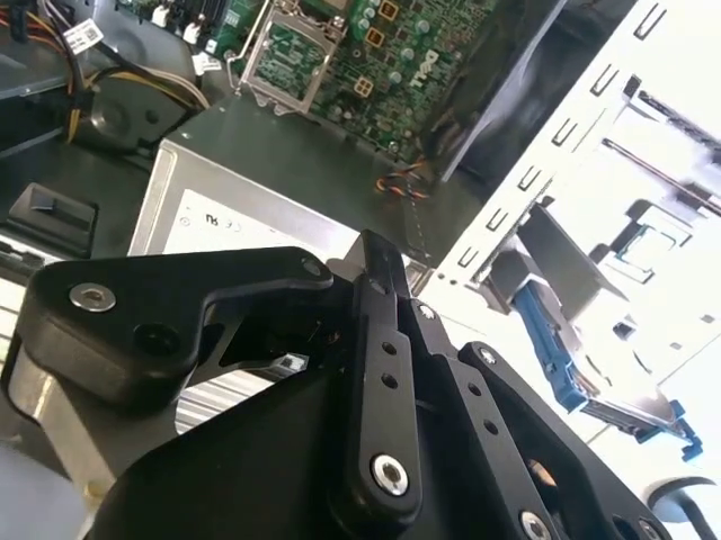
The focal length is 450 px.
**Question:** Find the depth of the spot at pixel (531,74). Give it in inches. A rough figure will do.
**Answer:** about 7 in

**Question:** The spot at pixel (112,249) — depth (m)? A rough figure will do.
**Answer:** about 0.25 m

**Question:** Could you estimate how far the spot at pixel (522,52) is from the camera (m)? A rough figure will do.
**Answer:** about 0.18 m

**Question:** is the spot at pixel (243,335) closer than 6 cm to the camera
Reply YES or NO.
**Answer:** NO

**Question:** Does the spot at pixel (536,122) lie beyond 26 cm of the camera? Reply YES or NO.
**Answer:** NO

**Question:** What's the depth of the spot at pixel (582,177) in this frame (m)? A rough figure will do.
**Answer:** about 0.36 m

